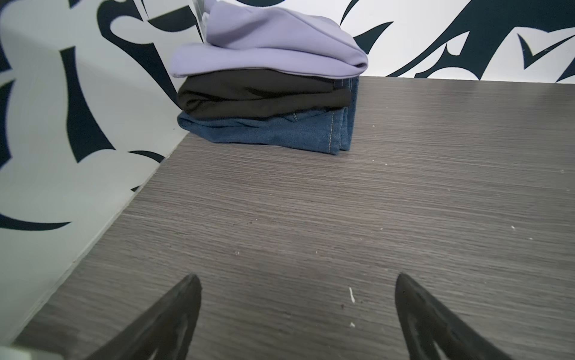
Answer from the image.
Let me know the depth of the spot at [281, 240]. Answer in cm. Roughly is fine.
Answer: 18 cm
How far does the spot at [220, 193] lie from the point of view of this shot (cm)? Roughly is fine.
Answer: 22 cm
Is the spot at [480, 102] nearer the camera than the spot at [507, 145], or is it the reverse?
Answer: The spot at [507, 145]
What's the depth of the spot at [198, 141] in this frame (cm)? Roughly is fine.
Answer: 28 cm
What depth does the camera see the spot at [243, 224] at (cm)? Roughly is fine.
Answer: 20 cm
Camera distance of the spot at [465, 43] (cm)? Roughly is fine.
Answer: 36 cm
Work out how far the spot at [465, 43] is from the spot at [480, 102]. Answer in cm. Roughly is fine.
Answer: 12 cm
